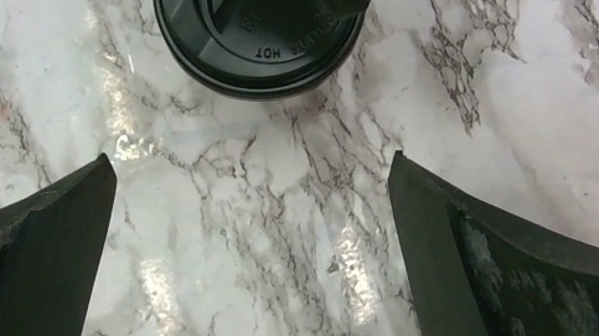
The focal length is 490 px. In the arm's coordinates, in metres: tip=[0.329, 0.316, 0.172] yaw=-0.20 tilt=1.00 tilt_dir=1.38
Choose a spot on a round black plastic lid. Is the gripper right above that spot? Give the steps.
Round black plastic lid: pixel (246, 27)
Where the gripper would land: (263, 172)
Offset right in the picture ≈ -0.003 m
Offset up in the picture ≈ 0.056 m
Picture right, in the arm's axes = (cos(yaw), sin(yaw)) = (cos(-0.20), sin(-0.20)) = (0.980, -0.199)
Picture up, in the arm's axes = (-sin(yaw), cos(yaw)) = (0.199, 0.980)
Move = offset right × picture right + offset up × picture up = -0.003 × (0.980, -0.199) + 0.056 × (0.199, 0.980) = (0.008, 0.055) m
Goal = tip + move = (0.329, 0.316) + (0.008, 0.055) = (0.337, 0.371) m
Length of the move = √(0.008² + 0.055²) = 0.056 m
Lined up (within 0.02 m)? 0.056 ≥ 0.02, so no
